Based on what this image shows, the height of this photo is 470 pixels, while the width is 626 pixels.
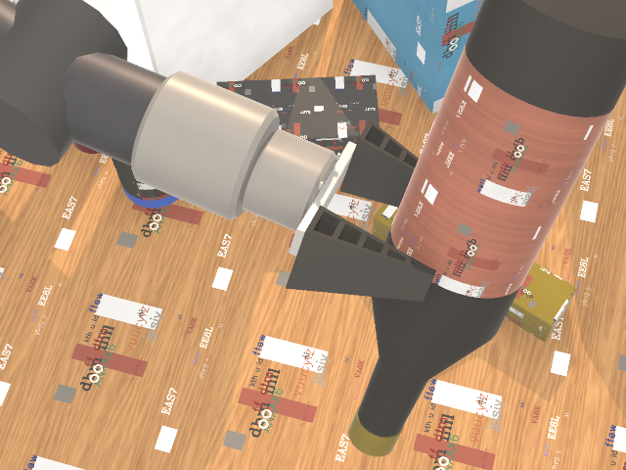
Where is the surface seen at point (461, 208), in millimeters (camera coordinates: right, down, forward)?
(71, -13, 507)

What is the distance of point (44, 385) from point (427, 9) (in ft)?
1.52

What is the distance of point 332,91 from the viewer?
94.5cm

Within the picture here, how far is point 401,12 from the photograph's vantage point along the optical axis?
97.2cm

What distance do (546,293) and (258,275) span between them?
0.25 m

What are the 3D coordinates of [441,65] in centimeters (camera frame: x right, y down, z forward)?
(11.6, -15.3, 94.9)

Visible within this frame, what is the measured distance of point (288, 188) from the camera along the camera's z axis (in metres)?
0.55

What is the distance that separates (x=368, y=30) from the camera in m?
1.06

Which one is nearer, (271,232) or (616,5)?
(616,5)

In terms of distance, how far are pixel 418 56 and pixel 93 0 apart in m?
0.35

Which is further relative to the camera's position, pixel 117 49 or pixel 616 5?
pixel 117 49

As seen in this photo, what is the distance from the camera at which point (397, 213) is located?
0.55 meters

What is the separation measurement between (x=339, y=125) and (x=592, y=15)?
0.47 meters

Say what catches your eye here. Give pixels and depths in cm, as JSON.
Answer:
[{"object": "bottle", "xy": [490, 187], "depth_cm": 49.6}]

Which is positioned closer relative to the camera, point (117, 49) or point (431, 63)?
point (117, 49)

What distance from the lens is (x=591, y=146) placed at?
19.54 inches

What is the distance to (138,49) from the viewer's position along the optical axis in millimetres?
1053

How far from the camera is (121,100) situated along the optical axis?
21.78 inches
